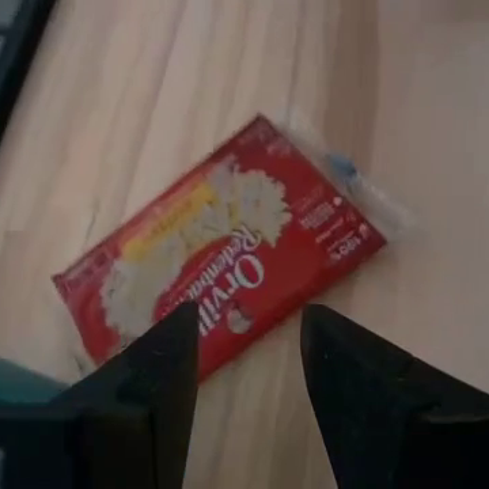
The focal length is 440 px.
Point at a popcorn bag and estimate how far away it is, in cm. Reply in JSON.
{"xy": [227, 265], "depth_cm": 22.7}
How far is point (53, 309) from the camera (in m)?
0.272
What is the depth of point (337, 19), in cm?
27.6
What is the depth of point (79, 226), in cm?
29.0
